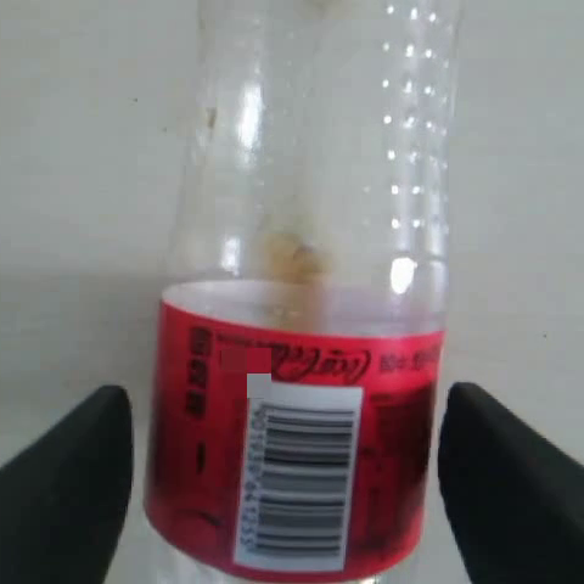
how far r the fingers from the bottle
In cm, please. Round it. -> Roughly 3 centimetres
